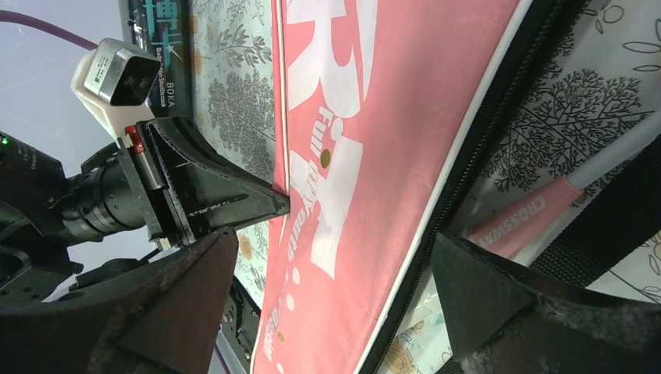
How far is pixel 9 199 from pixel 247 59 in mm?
202

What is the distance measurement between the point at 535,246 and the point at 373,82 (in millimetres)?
103

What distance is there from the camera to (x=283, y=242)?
10.74 inches

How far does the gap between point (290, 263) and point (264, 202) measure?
0.183 ft

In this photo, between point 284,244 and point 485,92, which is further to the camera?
point 284,244

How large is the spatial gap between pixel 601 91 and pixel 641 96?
0.01 metres

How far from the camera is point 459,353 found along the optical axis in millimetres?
112

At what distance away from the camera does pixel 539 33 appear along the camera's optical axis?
119 mm

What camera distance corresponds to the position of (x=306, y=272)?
0.22 meters

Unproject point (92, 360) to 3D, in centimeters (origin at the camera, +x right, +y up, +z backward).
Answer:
(-4.4, -3.2, -6.2)

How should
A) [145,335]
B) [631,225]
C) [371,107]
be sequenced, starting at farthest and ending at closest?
[371,107]
[631,225]
[145,335]

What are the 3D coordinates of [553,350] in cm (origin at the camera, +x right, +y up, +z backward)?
(4.3, -3.1, -6.3)

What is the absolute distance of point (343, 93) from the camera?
185mm

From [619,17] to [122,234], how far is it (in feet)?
2.64

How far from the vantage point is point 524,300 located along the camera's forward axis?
0.07 m

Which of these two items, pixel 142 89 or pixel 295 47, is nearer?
pixel 295 47

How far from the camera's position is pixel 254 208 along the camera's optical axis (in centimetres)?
27.3

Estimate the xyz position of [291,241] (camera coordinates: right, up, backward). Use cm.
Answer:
(-2.9, -4.0, -25.0)

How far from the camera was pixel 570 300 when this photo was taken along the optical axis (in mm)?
67

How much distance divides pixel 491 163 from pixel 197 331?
0.453ft

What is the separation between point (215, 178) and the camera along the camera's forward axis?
0.27 m

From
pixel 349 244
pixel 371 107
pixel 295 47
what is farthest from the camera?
pixel 295 47

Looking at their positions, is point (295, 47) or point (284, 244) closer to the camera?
point (295, 47)
